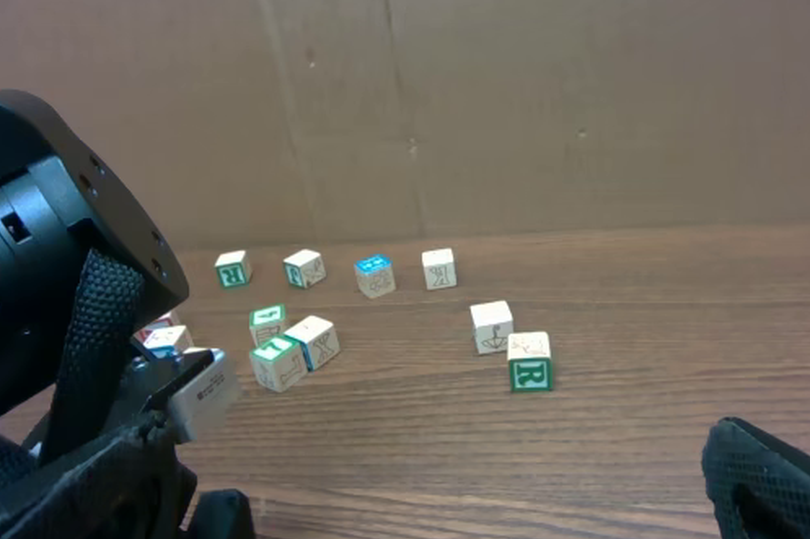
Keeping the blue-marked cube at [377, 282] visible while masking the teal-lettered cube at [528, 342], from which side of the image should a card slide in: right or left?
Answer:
right
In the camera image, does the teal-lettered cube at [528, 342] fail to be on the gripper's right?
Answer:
no
